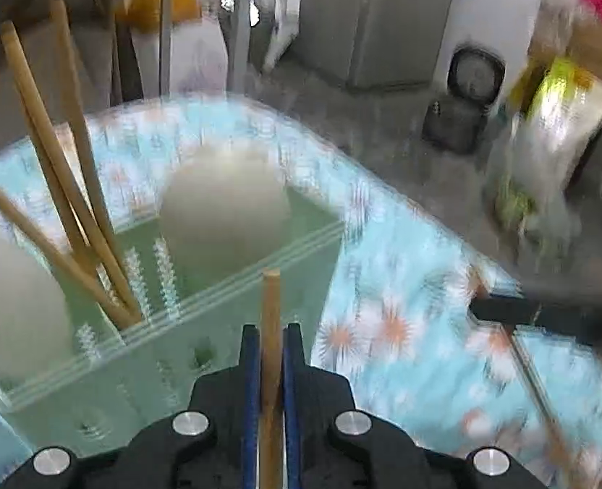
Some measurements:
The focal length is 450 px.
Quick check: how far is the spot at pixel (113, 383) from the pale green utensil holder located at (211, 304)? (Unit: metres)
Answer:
Roughly 0.050 metres
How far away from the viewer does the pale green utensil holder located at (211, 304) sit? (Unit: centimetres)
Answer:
Roughly 17.2 centimetres
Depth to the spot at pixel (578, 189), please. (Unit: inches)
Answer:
Roughly 67.7 inches
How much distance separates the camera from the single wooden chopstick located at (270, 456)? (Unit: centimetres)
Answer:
Roughly 10.7 centimetres
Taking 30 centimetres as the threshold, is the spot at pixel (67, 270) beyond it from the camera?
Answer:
No
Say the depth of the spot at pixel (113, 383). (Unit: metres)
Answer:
Roughly 0.154 metres
